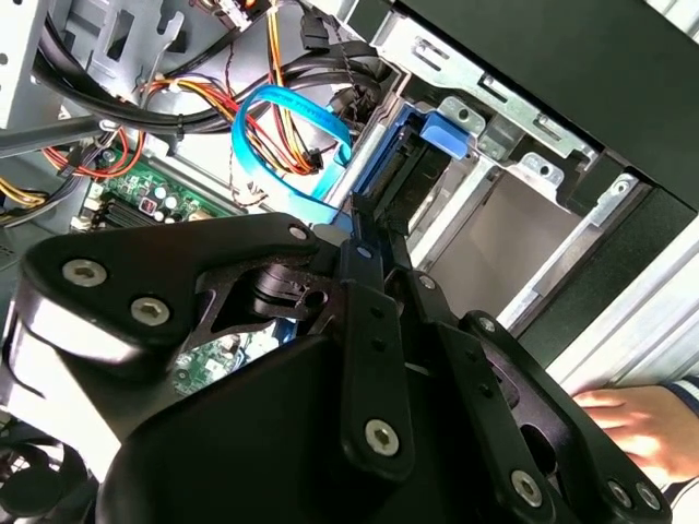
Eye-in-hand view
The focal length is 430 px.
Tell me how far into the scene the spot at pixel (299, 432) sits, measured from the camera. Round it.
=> Relative to the camera, the spot at pixel (299, 432) sits at a depth of 0.07 m.
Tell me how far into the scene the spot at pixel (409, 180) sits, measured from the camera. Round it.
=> Relative to the camera, the spot at pixel (409, 180) sits at a depth of 0.16 m.
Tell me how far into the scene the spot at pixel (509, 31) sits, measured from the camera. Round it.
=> Relative to the camera, the spot at pixel (509, 31) sits at a depth of 0.12 m.
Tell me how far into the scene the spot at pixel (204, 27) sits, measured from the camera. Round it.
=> Relative to the camera, the spot at pixel (204, 27) sits at a depth of 0.28 m.
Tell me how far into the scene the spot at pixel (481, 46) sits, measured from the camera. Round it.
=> Relative to the camera, the spot at pixel (481, 46) sits at a depth of 0.13 m.
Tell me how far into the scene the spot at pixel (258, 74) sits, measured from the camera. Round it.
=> Relative to the camera, the spot at pixel (258, 74) sits at a depth of 0.28 m.
